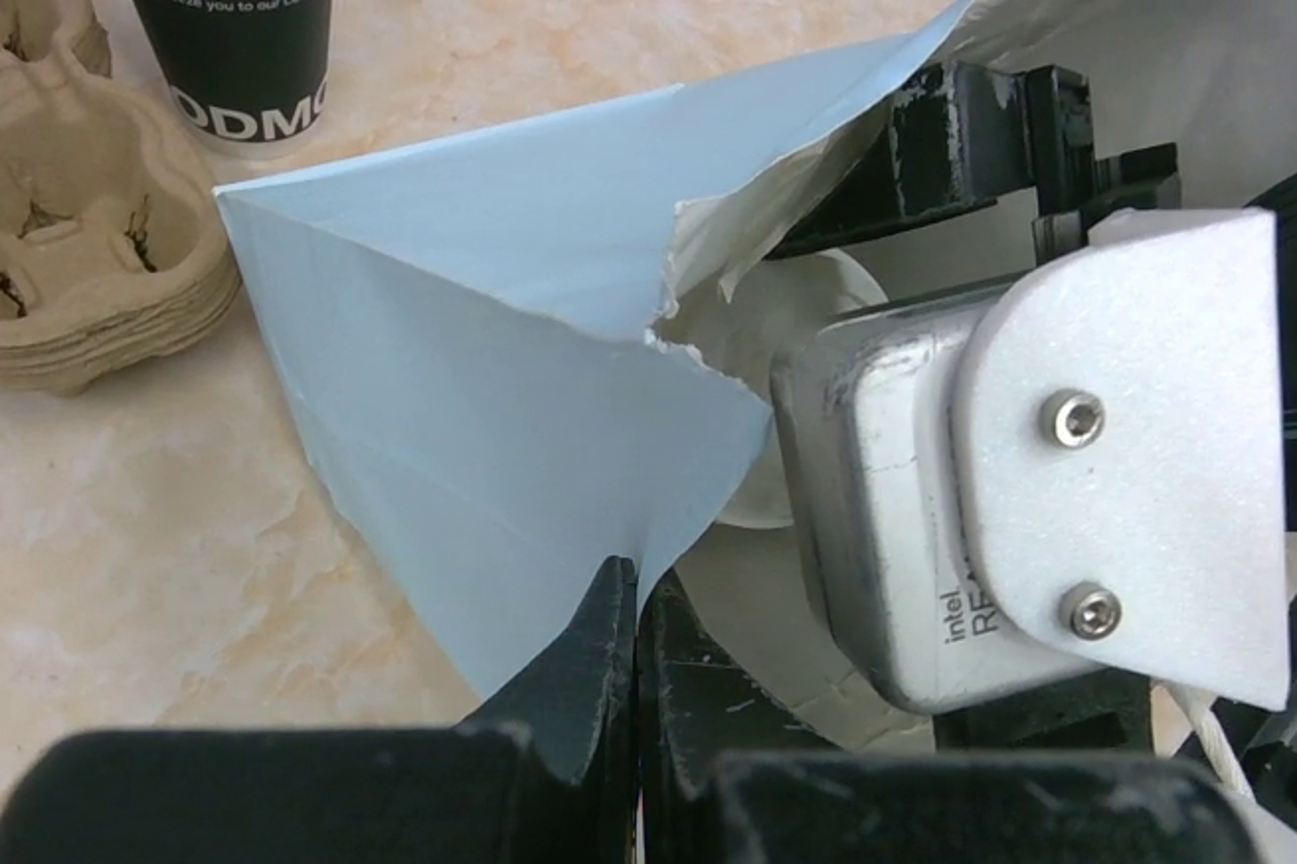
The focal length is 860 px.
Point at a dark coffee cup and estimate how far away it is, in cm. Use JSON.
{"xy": [238, 48], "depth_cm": 33.7}
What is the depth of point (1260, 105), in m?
0.184
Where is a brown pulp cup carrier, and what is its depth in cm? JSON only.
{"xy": [34, 228], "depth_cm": 32.1}
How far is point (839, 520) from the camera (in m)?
0.089
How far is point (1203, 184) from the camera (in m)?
0.191
